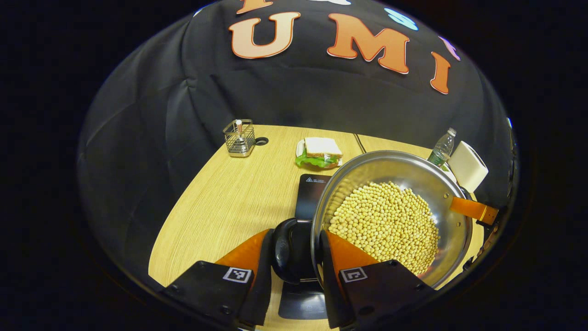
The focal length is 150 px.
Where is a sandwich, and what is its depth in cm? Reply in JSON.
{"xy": [319, 152], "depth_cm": 42.4}
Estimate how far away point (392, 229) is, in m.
0.170
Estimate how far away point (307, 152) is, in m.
0.423
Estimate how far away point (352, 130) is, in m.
0.641
